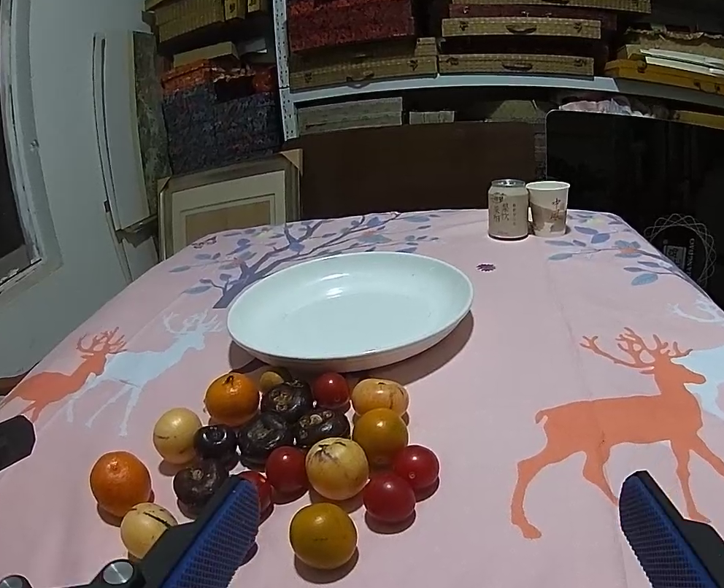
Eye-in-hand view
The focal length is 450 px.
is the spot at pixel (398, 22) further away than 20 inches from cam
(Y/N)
Y.

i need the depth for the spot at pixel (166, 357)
0.474 metres.

